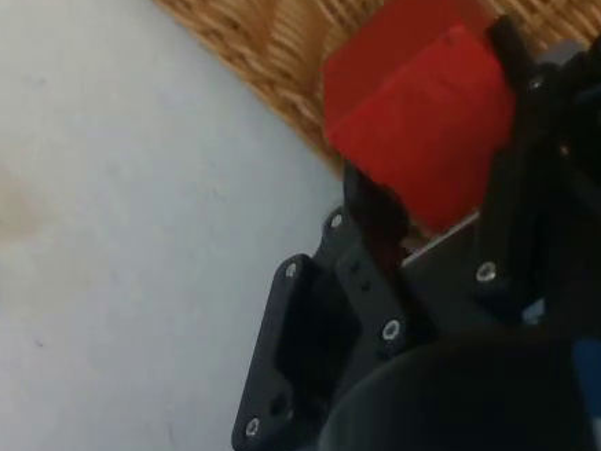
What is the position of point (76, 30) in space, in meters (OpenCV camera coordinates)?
(-0.092, -0.080, 0.351)

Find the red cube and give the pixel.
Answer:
[418,114]

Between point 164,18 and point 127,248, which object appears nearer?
point 164,18

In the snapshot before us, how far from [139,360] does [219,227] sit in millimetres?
89

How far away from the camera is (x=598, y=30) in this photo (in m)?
0.321

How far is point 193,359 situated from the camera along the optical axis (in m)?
0.425

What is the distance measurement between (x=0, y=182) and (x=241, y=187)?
109 millimetres

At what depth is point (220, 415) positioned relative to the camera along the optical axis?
44.1 centimetres

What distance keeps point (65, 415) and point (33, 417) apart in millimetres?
17

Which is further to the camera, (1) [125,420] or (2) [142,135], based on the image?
(1) [125,420]

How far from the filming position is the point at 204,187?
380 millimetres

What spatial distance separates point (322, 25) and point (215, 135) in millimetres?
75

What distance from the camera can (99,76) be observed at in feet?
1.178

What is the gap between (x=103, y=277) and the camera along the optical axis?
40.6 centimetres

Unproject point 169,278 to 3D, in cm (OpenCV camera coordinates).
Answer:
(-6.3, 2.5, 40.4)

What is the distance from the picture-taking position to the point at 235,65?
0.285 meters

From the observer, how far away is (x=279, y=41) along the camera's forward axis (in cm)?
29.6
